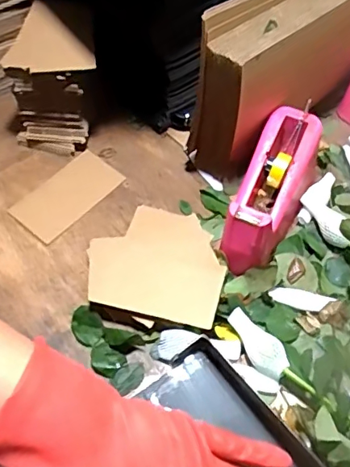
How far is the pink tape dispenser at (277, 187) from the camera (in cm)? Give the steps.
Endpoints: (310, 100), (233, 274)
Actual size ≈ 22.7 cm
Size in the image = sqrt((310 - 233)^2 + (274 - 100)^2) = 190 px
Focal length ≈ 510 px
Depth = focal length * actual size / size in the image = 510 * 22.7 / 190 = 60.9 cm
